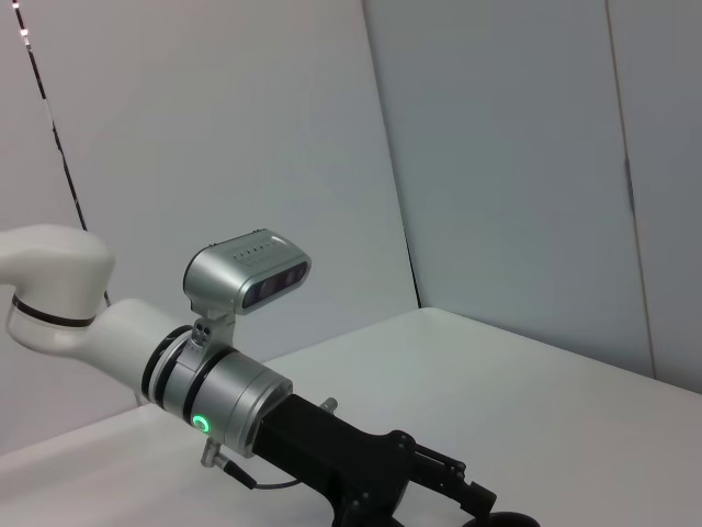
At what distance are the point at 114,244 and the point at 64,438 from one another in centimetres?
23.1

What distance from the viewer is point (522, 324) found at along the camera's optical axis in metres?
0.785

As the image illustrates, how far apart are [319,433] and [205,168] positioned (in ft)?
1.613

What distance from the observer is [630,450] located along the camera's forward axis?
512 millimetres

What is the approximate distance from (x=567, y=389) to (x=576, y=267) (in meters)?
0.125

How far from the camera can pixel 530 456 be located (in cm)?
53.2

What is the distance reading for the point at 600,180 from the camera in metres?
0.614

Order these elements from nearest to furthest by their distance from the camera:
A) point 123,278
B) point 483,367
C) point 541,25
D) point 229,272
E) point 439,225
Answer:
point 229,272, point 541,25, point 483,367, point 123,278, point 439,225

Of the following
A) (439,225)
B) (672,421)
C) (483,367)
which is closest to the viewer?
(672,421)

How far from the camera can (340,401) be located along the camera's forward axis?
71.1 cm

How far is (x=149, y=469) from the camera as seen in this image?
25.49 inches

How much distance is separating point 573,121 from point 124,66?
19.63 inches

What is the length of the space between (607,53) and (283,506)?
0.461 m

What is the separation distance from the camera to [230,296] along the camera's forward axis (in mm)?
410

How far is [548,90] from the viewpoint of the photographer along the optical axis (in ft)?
2.089

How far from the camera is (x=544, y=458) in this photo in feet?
1.727

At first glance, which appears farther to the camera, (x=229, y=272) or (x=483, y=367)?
(x=483, y=367)

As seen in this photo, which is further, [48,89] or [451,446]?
[48,89]

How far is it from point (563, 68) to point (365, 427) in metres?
0.382

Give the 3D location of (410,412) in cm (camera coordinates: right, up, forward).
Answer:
(5.1, -14.4, 65.0)

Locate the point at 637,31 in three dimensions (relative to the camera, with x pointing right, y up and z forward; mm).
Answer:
(222, 186, 533)

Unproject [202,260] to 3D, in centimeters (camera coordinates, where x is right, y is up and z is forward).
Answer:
(-9.8, 0.3, 41.8)

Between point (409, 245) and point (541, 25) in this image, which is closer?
point (541, 25)
